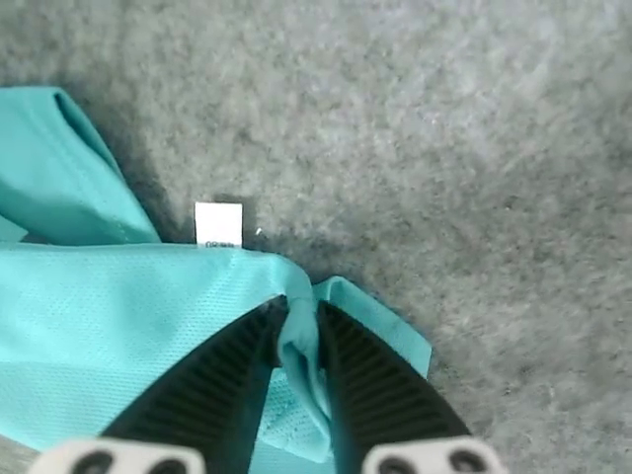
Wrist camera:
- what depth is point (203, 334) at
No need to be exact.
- around 14 cm
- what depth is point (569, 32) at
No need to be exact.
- around 11 cm
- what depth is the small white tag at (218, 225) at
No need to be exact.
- around 13 cm
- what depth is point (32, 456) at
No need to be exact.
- around 21 cm
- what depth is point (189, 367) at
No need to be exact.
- around 10 cm
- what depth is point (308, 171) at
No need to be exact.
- around 13 cm
